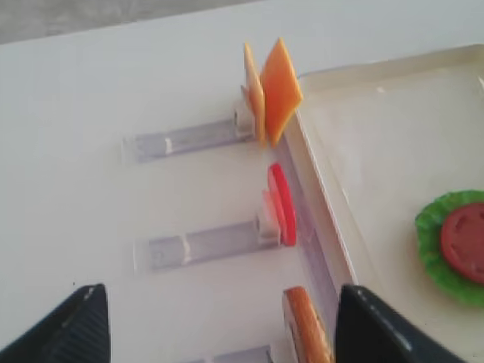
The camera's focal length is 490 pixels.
Determine whether the cheese at (271,89) is positioned to the right of the gripper in the frame. Yep.
what is distance of the cheese at (271,89) to the camera
[mm] Number only. 519
How far is the spare tomato slice at (282,203) from where the picture was taken? [mm] Number only. 425
Lateral offset, tool tip to the spare tomato slice at (282,203)? [mm] Number only. Use signs: + is left. -58
